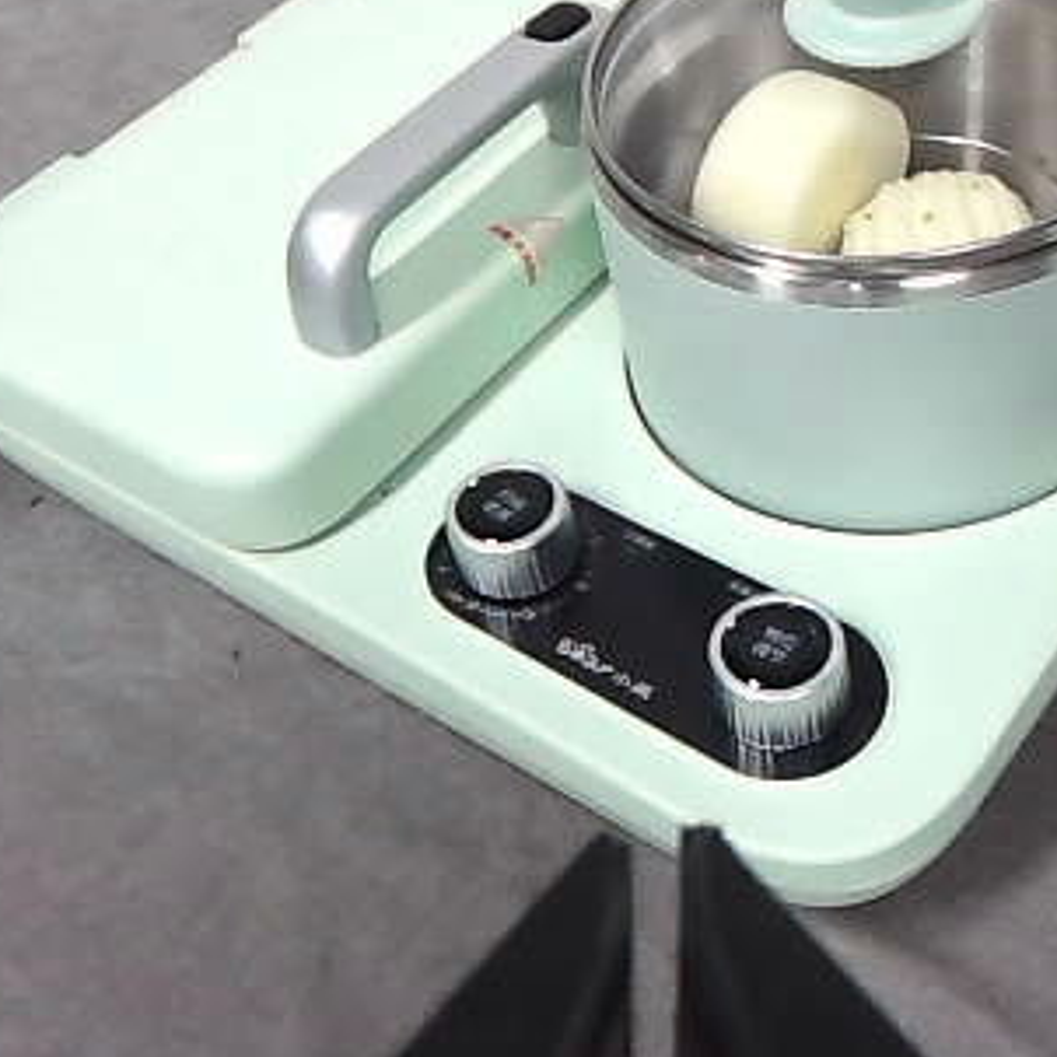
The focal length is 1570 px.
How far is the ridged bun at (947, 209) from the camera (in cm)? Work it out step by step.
Real size ≈ 4.5 cm
Endpoints: (845, 227), (1021, 197)
Size in the image = √((1021 - 845)² + (227 - 197)²) = 179 px
Depth = focal length · real size / size in the image = 1570 · 4.5 / 179 = 39.5 cm
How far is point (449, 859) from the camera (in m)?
0.429
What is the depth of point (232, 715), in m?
0.469
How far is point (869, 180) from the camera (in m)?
0.418
